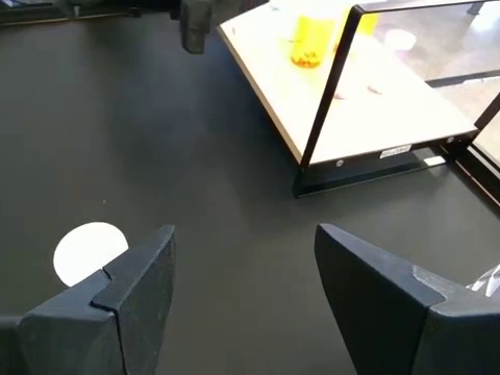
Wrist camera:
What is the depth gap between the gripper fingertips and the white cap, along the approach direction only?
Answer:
15.0 centimetres
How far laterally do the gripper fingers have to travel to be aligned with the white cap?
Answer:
12.3 centimetres left
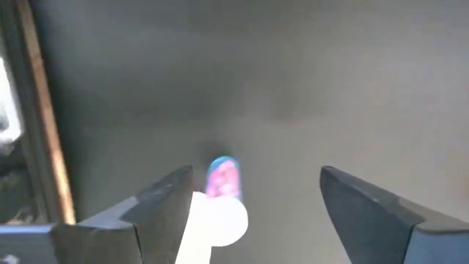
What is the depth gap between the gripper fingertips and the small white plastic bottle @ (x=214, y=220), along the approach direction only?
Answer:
0.8 centimetres
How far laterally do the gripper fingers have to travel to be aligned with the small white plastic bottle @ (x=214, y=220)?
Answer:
2.2 centimetres left
